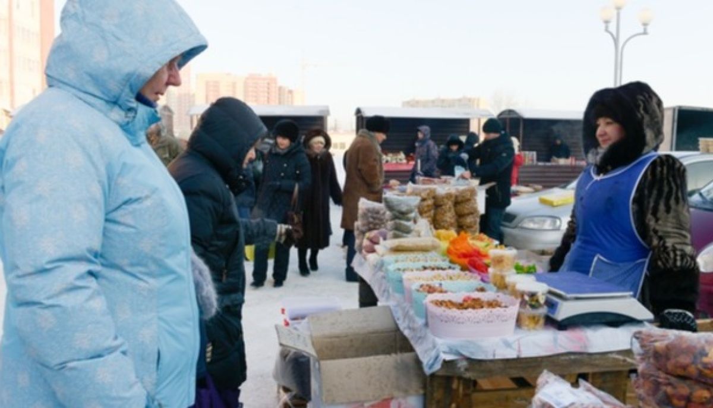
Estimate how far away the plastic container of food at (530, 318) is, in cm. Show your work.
Edge pixels: (517, 319), (545, 319)
Real size ≈ 10.8 cm
Size in the image = 545 − 517 = 28 px
Focal length ≈ 620 px
Distance = focal length × real size ÷ size in the image = 620 × 10.8 ÷ 28 = 239.1 cm
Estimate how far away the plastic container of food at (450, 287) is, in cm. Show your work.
Edge pixels: (415, 314), (488, 284)
Real size ≈ 35.8 cm
Size in the image = √((488 − 415)² + (314 − 284)²) = 79 px
Distance = focal length × real size ÷ size in the image = 620 × 35.8 ÷ 79 = 281.0 cm
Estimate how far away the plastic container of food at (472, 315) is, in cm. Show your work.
Edge pixels: (425, 314), (517, 314)
Real size ≈ 34.5 cm
Size in the image = 517 − 425 = 92 px
Distance = focal length × real size ÷ size in the image = 620 × 34.5 ÷ 92 = 232.5 cm
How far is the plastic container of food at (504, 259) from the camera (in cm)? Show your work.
Edge pixels: (488, 255), (516, 255)
Real size ≈ 12.5 cm
Size in the image = 516 − 488 = 28 px
Distance = focal length × real size ÷ size in the image = 620 × 12.5 ÷ 28 = 276.8 cm
